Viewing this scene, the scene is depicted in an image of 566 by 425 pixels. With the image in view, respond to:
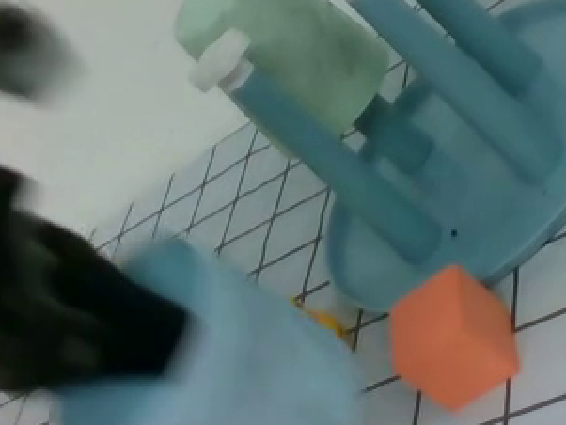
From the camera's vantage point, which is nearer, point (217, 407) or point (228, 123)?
point (217, 407)

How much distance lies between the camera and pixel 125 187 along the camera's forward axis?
0.724m

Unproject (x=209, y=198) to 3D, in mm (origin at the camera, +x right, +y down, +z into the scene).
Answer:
(-41, -8, 642)

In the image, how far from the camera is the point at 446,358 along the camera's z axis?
37.8cm

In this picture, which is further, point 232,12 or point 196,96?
point 196,96

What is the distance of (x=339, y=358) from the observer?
0.379 meters

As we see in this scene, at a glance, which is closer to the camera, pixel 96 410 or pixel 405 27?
pixel 96 410

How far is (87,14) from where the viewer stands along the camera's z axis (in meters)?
0.632

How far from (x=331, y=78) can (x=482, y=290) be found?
11.2 cm

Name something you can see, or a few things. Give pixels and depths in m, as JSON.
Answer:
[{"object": "pale green cup", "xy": [283, 40], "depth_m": 0.442}, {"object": "orange cube", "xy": [450, 339], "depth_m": 0.373}, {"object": "teal stand", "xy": [553, 123], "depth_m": 0.438}]

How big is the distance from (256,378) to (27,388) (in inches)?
2.61

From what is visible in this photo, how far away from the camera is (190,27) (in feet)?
1.485

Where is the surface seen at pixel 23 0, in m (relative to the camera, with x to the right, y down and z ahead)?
(-0.142, -0.117, 0.631)

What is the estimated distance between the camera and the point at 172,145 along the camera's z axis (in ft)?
2.269

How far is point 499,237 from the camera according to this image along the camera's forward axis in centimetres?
42.3

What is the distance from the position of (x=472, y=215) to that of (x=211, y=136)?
270 mm

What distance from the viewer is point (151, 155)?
701 millimetres

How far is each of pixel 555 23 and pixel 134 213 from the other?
32.5 cm
